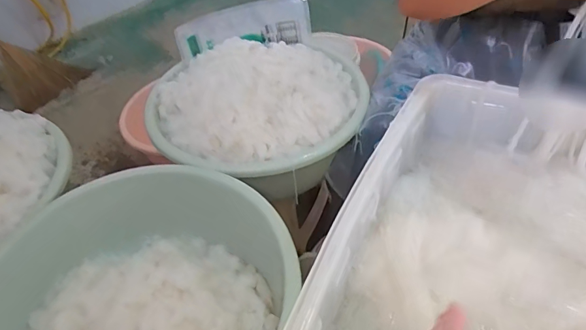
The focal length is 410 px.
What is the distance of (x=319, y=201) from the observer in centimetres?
108.5

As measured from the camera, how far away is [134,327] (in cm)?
56.6

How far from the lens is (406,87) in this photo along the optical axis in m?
0.812

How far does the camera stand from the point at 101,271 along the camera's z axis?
0.690m

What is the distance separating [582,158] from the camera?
0.739m

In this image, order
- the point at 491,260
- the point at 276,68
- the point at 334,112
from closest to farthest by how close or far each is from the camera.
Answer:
the point at 491,260 < the point at 334,112 < the point at 276,68

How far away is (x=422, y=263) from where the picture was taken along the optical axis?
0.618 metres

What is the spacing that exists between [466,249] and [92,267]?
2.032ft

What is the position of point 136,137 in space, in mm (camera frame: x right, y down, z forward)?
(-496, -87, 1286)

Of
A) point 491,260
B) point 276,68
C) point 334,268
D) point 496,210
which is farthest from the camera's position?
point 276,68

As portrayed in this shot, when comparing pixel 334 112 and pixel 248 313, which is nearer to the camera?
pixel 248 313

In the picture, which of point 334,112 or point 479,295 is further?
point 334,112

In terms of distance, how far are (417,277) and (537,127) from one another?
384 millimetres

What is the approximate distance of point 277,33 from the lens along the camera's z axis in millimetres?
997

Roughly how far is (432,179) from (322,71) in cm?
34.7

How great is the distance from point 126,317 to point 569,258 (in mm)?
657

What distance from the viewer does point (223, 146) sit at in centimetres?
74.9

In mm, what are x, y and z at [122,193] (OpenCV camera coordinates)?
(-302, 49, 721)

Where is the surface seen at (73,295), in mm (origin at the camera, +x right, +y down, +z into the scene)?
(-349, 206, 651)

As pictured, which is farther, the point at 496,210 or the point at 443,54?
the point at 443,54

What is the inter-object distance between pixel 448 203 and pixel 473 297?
0.178m

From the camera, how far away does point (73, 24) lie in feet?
6.486

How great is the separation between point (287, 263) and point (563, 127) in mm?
557
